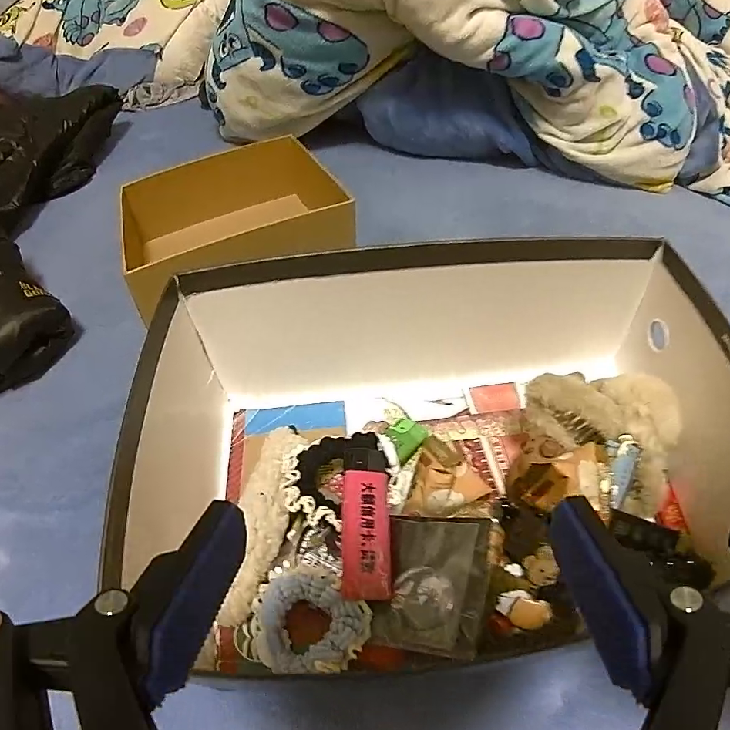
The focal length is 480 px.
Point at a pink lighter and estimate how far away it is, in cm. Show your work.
Position in the image: (366, 516)
Edges: (342, 524), (389, 524)
Size in the image = 389 - 342 = 47 px
Physical size ≈ 2.2 cm
Depth = focal length · physical size / size in the image = 480 · 2.2 / 47 = 22.5 cm
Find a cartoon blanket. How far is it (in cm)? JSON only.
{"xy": [701, 64], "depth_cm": 44.1}
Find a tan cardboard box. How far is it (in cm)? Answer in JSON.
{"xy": [259, 200], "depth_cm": 49.1}
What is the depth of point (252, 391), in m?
0.321
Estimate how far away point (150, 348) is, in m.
0.212
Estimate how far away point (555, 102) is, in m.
0.466
